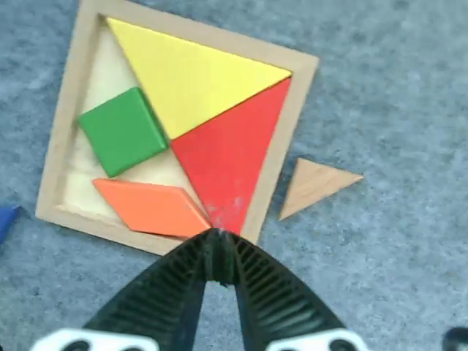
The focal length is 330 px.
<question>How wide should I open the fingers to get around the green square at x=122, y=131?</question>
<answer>0.037 m.</answer>
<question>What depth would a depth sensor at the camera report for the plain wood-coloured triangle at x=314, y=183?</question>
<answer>0.169 m.</answer>
